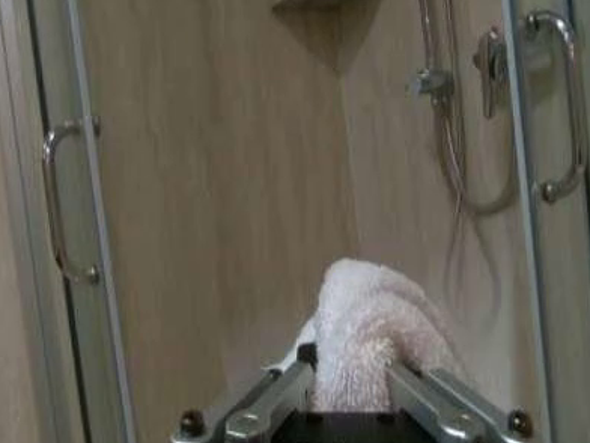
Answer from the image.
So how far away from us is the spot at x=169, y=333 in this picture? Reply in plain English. The spot at x=169, y=333 appears at a camera distance of 45.5 in.
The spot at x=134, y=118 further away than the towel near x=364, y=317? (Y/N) Y
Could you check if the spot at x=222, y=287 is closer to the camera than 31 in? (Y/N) N
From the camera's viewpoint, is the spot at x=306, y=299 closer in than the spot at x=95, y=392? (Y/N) N
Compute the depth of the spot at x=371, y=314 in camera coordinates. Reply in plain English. The spot at x=371, y=314 sits 7.0 in from the camera.
